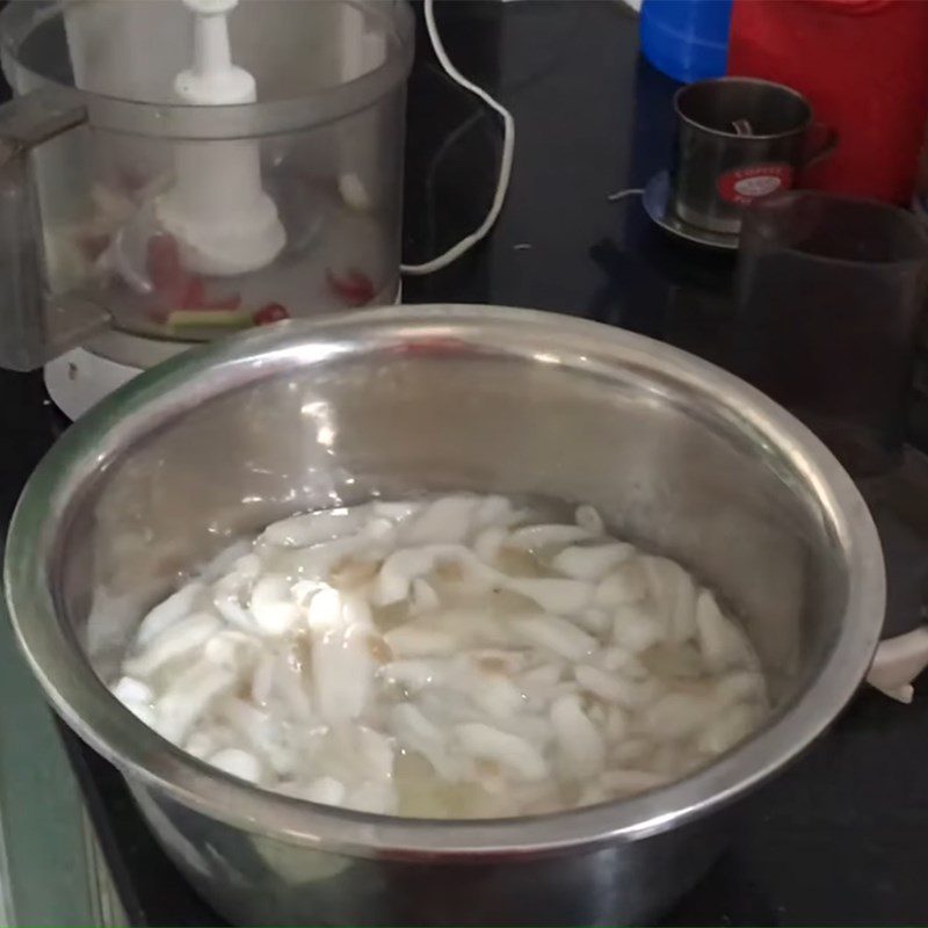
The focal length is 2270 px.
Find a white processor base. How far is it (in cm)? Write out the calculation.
Pixel: (107, 376)
Opposite edges: (48, 390), (399, 289)
Size in the image = √((399 - 48)² + (390 - 289)²) = 365 px
Actual size ≈ 15.4 cm
Depth = focal length · actual size / size in the image = 2270 · 15.4 / 365 = 95.8 cm
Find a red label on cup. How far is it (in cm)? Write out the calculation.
Pixel: (753, 182)
Opposite edges: (718, 190), (792, 173)
Size in the image = √((792 - 718)² + (190 - 173)²) = 76 px
Actual size ≈ 3.5 cm
Depth = focal length · actual size / size in the image = 2270 · 3.5 / 76 = 104.5 cm
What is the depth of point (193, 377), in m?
0.87
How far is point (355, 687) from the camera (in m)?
0.85
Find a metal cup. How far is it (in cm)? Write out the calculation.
Pixel: (740, 147)
Opposite edges: (672, 204), (802, 95)
Size in the image = √((802 - 672)² + (204 - 95)²) = 170 px
Actual size ≈ 8.0 cm
Depth = focal length · actual size / size in the image = 2270 · 8.0 / 170 = 106.8 cm
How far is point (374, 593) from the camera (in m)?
0.90
